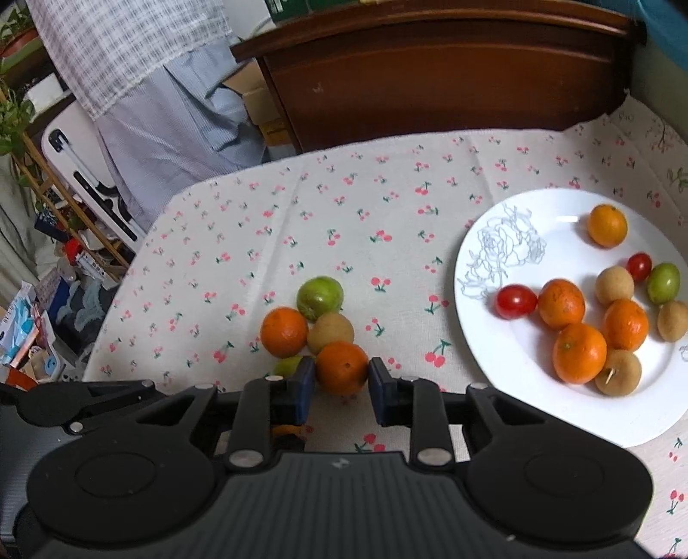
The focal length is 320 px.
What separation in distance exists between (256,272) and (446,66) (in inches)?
11.81

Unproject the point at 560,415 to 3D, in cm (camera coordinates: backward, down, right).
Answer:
(-12.8, 6.6, 11.4)

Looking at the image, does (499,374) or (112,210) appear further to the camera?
(112,210)

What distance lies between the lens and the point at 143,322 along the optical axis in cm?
28.0

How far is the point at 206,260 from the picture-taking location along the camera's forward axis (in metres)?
0.31

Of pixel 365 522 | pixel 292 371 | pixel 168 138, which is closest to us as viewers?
pixel 365 522

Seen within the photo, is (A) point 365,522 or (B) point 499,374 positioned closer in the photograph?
(A) point 365,522

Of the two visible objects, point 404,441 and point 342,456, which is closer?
point 342,456

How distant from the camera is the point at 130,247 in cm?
78.6

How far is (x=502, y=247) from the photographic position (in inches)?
8.06

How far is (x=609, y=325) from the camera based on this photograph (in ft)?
0.44

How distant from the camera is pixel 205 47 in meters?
0.46

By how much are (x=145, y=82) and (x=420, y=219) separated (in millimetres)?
569

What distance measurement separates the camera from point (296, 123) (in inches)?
15.94

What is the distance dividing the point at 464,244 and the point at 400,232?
5.9 cm

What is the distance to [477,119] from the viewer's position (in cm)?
31.9

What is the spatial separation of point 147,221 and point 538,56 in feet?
2.80

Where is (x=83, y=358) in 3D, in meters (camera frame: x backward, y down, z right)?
(-0.612, 0.179, -0.661)

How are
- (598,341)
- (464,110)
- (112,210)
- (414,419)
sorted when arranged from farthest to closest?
(112,210), (464,110), (598,341), (414,419)

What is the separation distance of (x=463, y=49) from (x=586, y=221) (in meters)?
0.22

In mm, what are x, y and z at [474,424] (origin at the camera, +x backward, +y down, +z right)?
(-76, 37, 36)

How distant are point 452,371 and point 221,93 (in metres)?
0.61

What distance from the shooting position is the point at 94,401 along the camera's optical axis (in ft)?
0.42
